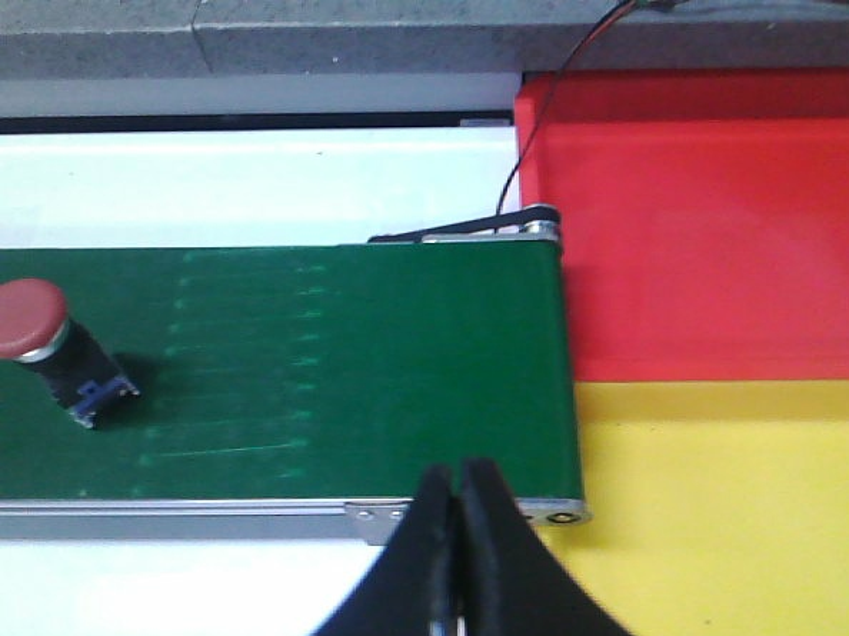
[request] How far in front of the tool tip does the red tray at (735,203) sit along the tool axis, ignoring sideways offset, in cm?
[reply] Estimated 39.3 cm.
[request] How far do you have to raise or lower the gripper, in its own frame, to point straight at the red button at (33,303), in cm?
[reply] Go 2.8 cm down.
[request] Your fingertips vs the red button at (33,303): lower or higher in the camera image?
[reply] In the camera image, the fingertips appear lower than the red button at (33,303).
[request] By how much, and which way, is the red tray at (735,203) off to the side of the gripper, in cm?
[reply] About 19.0 cm right.
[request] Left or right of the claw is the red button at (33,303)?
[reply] Left!
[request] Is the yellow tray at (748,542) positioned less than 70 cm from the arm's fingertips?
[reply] yes
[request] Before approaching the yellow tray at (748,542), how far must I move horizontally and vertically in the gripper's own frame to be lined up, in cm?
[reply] Move 15.1 cm right and 16.7 cm down.
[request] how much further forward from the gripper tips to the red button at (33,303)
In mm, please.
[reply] 192 mm from the fingertips.
